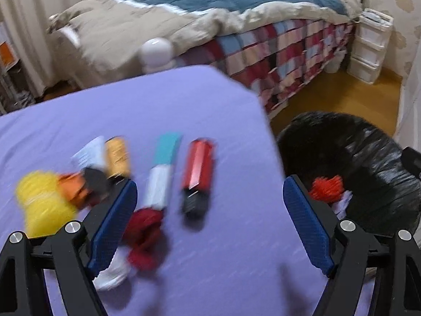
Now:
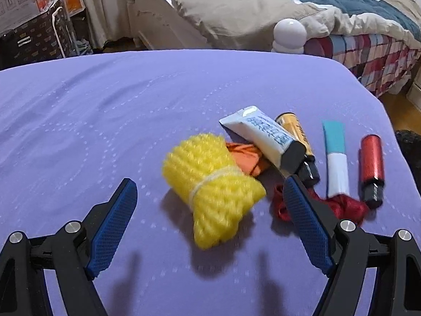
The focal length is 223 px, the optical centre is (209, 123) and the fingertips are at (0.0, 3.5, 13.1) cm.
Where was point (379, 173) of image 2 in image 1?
[196, 180]
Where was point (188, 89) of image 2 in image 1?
[58, 133]
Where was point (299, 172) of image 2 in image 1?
[112, 192]
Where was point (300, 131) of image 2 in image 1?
[117, 154]
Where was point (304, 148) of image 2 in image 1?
[101, 171]
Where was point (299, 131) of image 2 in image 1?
[116, 154]
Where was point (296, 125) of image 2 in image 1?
[113, 149]
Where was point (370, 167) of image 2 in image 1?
[188, 175]
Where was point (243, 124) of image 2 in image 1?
[76, 157]
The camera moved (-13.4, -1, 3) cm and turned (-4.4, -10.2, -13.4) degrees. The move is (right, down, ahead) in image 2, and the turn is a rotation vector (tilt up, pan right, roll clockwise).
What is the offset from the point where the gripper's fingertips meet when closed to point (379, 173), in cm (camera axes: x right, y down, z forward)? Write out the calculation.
Same point in image 1: (196, 180)
Lens distortion: too large to triangulate
Depth by eye ≈ 14.4 cm
Right of the camera ≈ 14.4 cm
Down from the camera ≈ 4.3 cm
From the fingertips = (right, down, depth) - fingertips = (14.4, 4.3, 14.4) - (0.0, 3.5, 13.1) = (14.4, 0.8, 1.3) cm
Would closing now pinch that exact spot? no
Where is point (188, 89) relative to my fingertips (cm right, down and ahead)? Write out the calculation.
Same point in image 1: (58, 133)
Lens distortion: too large to triangulate
Depth by eye ≈ 26.3 cm
Right of the camera = (x - centre x) · depth / focal length = (188 - 209) · 26.3 / 223 = -2.5 cm
Down from the camera = (y - centre y) · depth / focal length = (89 - 123) · 26.3 / 223 = -4.0 cm
From the fingertips = (right, down, depth) - fingertips = (-2.5, -4.0, 26.3) - (0.0, 3.5, 13.1) = (-2.5, -7.5, 13.2) cm
Would closing now pinch that exact spot? no
